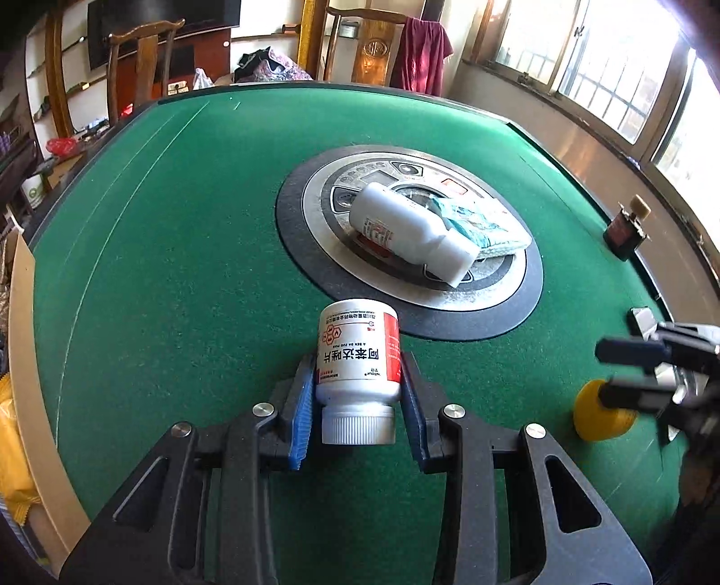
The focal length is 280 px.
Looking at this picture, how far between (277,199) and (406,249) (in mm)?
111

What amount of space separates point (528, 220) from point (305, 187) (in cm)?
22.9

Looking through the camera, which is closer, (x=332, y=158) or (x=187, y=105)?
(x=332, y=158)

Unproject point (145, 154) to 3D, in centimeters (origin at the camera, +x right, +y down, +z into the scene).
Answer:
(-25.7, -17.1, 23.1)

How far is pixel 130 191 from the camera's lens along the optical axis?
188mm

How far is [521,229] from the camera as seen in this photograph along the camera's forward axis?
19.4 cm

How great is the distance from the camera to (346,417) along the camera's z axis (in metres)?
0.09

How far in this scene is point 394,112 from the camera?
37.8 centimetres

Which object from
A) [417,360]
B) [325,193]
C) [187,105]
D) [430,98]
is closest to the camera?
[417,360]

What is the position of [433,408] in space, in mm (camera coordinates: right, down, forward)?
(24, 36, 81)

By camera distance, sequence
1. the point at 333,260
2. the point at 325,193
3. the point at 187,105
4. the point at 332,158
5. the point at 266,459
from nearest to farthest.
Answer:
1. the point at 266,459
2. the point at 333,260
3. the point at 325,193
4. the point at 332,158
5. the point at 187,105

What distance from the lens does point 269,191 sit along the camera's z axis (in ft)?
0.67

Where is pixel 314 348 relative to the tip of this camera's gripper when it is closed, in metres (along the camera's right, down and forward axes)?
(-0.021, -0.008, 0.007)

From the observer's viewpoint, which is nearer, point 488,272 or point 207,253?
point 207,253

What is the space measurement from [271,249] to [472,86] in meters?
1.98

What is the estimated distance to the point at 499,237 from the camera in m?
0.18

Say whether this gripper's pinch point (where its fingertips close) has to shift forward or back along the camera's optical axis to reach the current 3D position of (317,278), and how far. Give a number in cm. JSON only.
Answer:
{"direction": "forward", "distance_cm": 3.1}

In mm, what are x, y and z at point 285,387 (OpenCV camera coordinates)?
(-25, 33, 93)

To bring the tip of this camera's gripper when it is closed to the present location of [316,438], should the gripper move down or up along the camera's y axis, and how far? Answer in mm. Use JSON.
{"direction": "down", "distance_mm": 30}

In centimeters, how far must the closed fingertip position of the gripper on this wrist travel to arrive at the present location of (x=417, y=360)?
3.4

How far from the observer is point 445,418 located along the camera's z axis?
0.07 metres

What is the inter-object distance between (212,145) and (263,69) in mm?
1545

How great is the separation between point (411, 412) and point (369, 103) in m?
0.47

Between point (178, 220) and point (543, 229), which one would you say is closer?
point (178, 220)

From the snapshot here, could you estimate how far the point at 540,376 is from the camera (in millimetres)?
144

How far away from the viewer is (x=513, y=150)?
1.277 ft

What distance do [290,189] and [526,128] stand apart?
1.55m
